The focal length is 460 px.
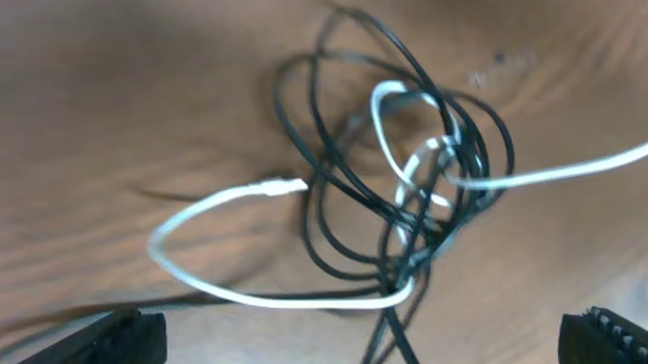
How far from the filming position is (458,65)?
1.225 ft

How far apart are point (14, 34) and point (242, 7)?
0.135 meters

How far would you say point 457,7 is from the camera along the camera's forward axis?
386 millimetres

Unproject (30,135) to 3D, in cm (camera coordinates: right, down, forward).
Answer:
(-16.4, -2.6, 27.0)

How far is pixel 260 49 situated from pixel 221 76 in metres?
0.035

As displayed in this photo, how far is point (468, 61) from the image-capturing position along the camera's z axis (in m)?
0.377

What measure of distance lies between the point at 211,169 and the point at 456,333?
20.6 centimetres

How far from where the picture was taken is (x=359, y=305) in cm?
30.7

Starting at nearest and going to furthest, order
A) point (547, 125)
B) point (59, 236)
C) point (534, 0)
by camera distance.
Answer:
1. point (59, 236)
2. point (547, 125)
3. point (534, 0)

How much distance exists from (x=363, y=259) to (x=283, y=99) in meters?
0.124

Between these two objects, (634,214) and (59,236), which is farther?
(634,214)

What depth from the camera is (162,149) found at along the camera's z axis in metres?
0.289

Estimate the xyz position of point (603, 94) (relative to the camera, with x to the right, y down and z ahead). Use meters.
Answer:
(0.275, -0.086, 0.422)

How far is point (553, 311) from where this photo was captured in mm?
354

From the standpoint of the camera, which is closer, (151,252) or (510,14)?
(151,252)

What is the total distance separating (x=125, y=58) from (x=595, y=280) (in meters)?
0.400

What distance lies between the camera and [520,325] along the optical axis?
13.50 inches

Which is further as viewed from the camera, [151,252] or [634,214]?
[634,214]

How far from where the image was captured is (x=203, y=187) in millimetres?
292

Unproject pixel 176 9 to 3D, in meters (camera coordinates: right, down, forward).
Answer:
(-0.097, -0.115, 0.310)

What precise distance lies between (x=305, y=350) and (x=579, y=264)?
0.246 metres

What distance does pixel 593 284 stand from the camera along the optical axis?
0.373 m

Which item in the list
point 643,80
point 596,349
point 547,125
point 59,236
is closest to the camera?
point 596,349
